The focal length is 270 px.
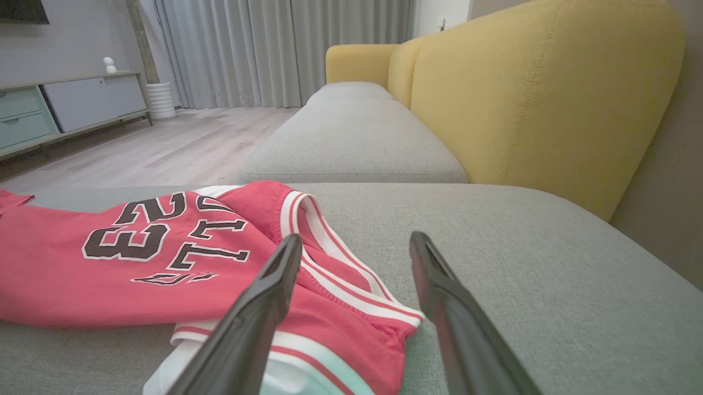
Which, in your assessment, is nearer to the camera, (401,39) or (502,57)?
(502,57)

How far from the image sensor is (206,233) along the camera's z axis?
0.827 ft

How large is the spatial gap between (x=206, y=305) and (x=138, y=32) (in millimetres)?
3738

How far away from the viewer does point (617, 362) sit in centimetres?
17.6

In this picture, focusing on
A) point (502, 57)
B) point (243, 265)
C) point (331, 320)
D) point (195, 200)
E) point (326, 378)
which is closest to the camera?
point (326, 378)

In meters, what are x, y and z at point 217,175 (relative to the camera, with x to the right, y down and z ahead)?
(-0.738, -0.246, 1.482)

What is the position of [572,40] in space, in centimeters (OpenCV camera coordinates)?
(36.5, -29.7, 42.9)

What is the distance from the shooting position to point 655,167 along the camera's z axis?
1.649 feet

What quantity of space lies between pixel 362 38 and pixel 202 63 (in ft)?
6.530

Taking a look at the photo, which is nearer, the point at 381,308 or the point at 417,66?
the point at 381,308

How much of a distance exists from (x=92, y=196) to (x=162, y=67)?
3746 millimetres

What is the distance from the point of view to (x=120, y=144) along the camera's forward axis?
2076 millimetres

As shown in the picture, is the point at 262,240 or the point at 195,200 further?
the point at 195,200

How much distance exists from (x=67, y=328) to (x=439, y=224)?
35.0 cm

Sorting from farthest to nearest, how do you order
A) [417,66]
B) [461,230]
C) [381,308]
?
[417,66]
[461,230]
[381,308]

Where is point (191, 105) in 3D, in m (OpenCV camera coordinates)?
(-2.131, -1.527, 3.543)

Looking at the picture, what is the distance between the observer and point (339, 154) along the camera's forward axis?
2.098 feet

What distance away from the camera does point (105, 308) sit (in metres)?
0.180

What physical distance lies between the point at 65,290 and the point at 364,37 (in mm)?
3702

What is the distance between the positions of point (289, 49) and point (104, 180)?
261.6 centimetres

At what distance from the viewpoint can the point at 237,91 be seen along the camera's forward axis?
3473 mm

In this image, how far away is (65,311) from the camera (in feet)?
0.595

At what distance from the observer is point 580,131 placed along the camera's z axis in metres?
0.487
